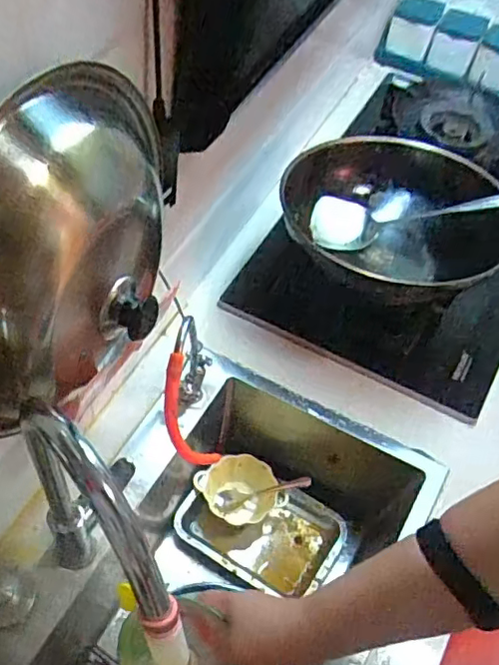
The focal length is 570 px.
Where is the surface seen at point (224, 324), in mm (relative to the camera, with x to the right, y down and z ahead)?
(-45, 1, 949)

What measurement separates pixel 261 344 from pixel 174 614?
0.619 m

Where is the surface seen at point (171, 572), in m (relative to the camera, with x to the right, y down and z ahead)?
(-0.127, 0.395, 0.862)

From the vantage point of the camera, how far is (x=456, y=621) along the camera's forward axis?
419 millimetres

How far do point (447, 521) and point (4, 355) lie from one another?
393 mm

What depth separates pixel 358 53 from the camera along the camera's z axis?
1468 millimetres

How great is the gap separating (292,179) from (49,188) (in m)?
0.523

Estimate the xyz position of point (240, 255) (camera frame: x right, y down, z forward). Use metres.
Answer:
(-0.026, -0.124, 1.174)

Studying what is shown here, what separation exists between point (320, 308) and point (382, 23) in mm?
767

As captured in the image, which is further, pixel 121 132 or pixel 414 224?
pixel 414 224

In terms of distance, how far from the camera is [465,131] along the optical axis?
1301 millimetres

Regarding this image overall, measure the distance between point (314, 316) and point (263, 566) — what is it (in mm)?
430

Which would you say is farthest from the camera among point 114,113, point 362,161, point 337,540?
point 362,161

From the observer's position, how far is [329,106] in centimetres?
132.3

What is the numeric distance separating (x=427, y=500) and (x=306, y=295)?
1.259 feet

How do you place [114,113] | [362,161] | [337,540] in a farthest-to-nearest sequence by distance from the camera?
[362,161] → [337,540] → [114,113]

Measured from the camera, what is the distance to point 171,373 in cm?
62.1

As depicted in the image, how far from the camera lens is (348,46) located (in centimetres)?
142.2

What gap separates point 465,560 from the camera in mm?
422

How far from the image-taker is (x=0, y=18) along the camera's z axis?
421 mm

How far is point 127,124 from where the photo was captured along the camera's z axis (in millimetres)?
540

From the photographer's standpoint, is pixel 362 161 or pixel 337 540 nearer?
pixel 337 540
